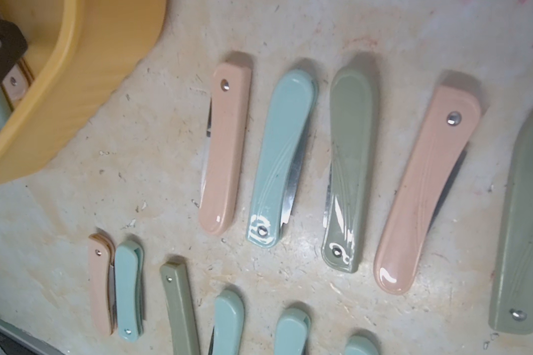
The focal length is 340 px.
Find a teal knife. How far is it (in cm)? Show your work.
Position in the image: (296, 91)
Edge pixels: (262, 246), (299, 70)
Span in pixels = √((299 − 262)² + (246 − 70)²) = 180 px
Real span ≈ 9.8 cm
Distance from the camera = focal length × real span ÷ span in pixels = 340 × 9.8 ÷ 180 = 18.5 cm
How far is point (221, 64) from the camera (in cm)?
18.1
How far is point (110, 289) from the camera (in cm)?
29.6
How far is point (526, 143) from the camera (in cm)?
14.0
